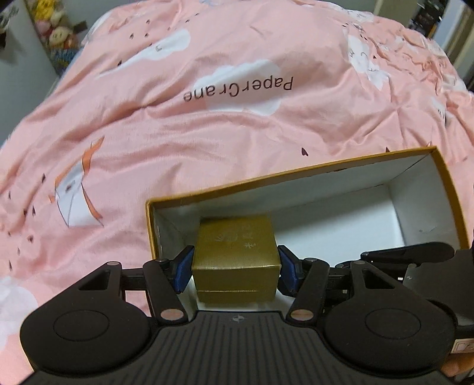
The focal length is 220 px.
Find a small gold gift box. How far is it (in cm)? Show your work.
Pixel: (235, 252)
Endpoints: (192, 264), (279, 256)
Span in pixels = √((279 − 192)² + (264 − 256)²) = 87 px
True span ≈ 5.3 cm
Distance = focal length × true span ÷ span in pixels = 220 × 5.3 ÷ 87 = 13.4 cm
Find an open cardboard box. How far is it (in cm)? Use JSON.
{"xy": [292, 172], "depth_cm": 14.9}
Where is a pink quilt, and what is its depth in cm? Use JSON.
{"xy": [207, 142], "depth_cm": 28.0}
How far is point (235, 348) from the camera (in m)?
0.048
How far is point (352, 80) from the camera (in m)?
0.318
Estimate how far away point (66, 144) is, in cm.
24.0
